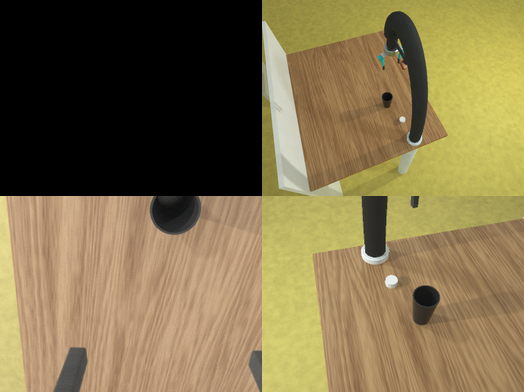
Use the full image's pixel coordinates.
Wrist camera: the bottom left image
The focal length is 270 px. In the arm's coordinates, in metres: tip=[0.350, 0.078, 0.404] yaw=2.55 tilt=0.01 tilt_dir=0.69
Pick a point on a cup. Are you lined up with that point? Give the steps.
Cup: pixel (175, 212)
Spot straight below the gripper: (156, 203)
Error right in the picture: about 0.031 m
Error up in the picture: about -0.017 m
Picture right, in the arm's axes = (cos(yaw), sin(yaw)) = (cos(2.55), sin(2.55)) = (-0.830, 0.558)
Picture up, in the arm's axes = (-sin(yaw), cos(yaw)) = (-0.558, -0.830)
Move = error right * picture right + error up * picture up = 0.031 * (-0.830, 0.558) + (-0.017) * (-0.558, -0.830) = (-0.016, 0.031) m
New position = tip + move = (0.350, 0.078) + (-0.016, 0.031) = (0.334, 0.109) m
Length of the move = sqrt((-0.016)^2 + 0.031^2) = 0.035 m
Lined up (within 0.02 m)? 0.035 >= 0.02, so no
